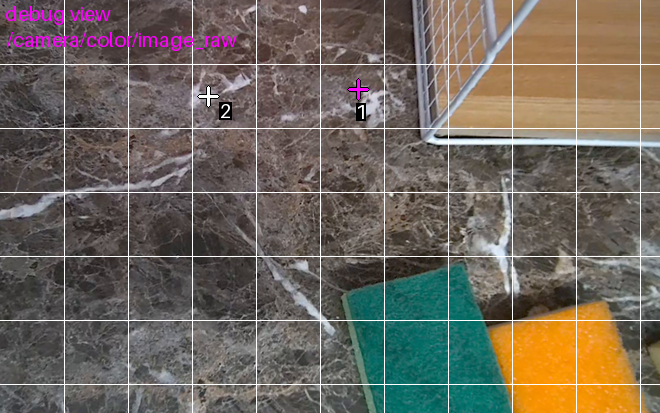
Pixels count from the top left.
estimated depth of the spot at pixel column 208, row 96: 10 in
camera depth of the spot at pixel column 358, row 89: 11 in
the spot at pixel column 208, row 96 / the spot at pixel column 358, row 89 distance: 4 in
